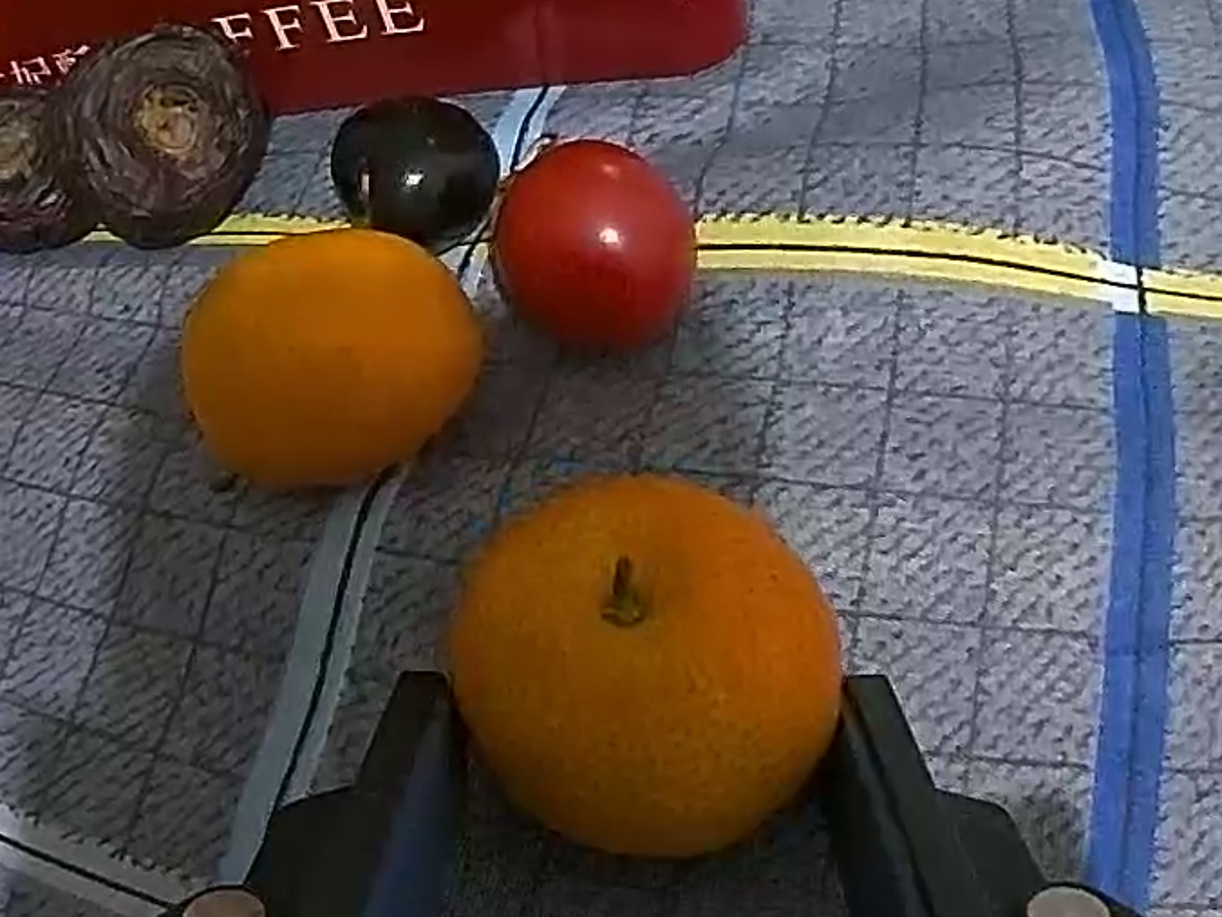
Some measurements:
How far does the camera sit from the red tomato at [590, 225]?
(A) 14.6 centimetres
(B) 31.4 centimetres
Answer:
A
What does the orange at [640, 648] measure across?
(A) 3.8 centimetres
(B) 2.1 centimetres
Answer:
A
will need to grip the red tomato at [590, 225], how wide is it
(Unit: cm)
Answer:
2.8 centimetres
